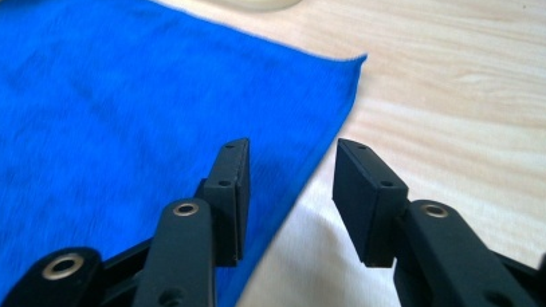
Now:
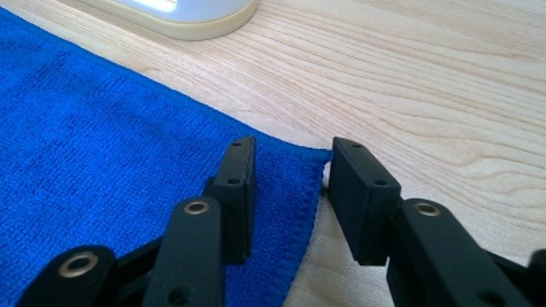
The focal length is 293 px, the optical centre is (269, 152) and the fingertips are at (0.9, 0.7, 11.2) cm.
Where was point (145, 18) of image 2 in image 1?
out of view
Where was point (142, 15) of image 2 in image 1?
out of view
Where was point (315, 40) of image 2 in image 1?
[349, 11]
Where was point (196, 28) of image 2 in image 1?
[266, 1]
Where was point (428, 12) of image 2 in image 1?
out of view
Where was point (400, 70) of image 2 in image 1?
[410, 27]
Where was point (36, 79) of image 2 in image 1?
[161, 30]
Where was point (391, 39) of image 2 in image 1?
[404, 9]
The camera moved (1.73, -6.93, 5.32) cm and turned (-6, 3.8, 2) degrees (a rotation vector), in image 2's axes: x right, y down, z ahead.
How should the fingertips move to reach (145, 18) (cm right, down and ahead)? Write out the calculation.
Match in image 1: out of view, so can't triangulate
Estimated depth ≈ 15.0 cm
Right of the camera = (x − centre x) × depth / focal length = (145 − 269) × 15.0 / 293 = -6.3 cm
Down from the camera = (y − centre y) × depth / focal length = (18 − 152) × 15.0 / 293 = -6.9 cm
Offset = (right, down, depth) − fingertips = (-6.3, -6.9, 15.0) − (0.9, 0.7, 11.2) = (-7.2, -7.6, 3.8) cm
Would closing now pinch that exact spot? no
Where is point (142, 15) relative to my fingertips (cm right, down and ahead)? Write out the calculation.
Match in image 1: out of view, so can't triangulate
Estimated depth ≈ 15.0 cm
Right of the camera = (x − centre x) × depth / focal length = (142 − 269) × 15.0 / 293 = -6.5 cm
Down from the camera = (y − centre y) × depth / focal length = (15 − 152) × 15.0 / 293 = -7.0 cm
Offset = (right, down, depth) − fingertips = (-6.5, -7.0, 15.0) − (0.9, 0.7, 11.2) = (-7.4, -7.7, 3.8) cm
Would closing now pinch that exact spot? no
